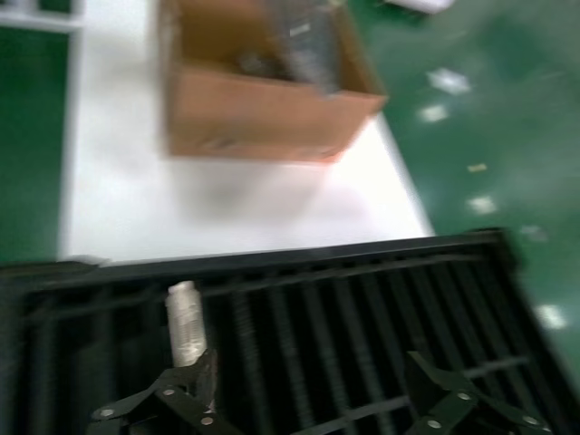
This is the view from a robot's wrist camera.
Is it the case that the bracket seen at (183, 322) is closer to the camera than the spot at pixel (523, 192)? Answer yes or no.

Yes

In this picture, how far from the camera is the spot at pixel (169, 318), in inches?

12.6

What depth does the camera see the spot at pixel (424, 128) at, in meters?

2.175

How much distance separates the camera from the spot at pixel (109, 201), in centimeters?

47.4

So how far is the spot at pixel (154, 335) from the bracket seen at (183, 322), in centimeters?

2.7

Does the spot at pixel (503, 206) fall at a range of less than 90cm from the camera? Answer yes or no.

No

